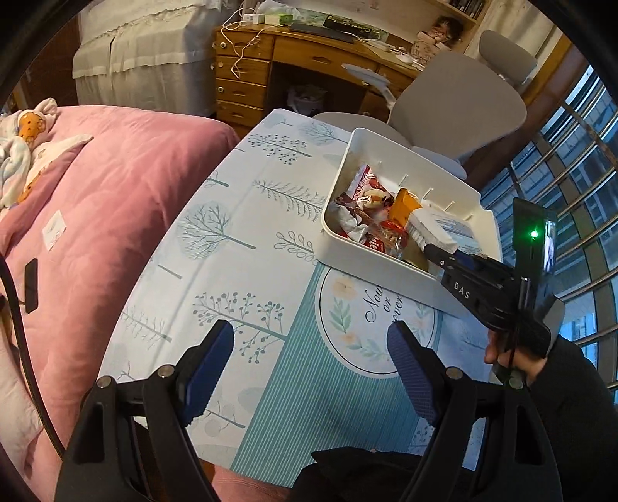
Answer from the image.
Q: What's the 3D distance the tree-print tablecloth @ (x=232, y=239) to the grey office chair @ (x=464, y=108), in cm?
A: about 83.4 cm
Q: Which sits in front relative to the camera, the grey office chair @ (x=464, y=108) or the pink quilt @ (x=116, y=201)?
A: the pink quilt
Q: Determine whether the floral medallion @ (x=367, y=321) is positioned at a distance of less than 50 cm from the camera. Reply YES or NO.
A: YES
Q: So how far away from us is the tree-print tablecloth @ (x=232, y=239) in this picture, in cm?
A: about 32.9 cm
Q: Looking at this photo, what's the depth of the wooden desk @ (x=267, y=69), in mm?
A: about 887 mm
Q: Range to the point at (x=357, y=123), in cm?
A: about 83.9 cm
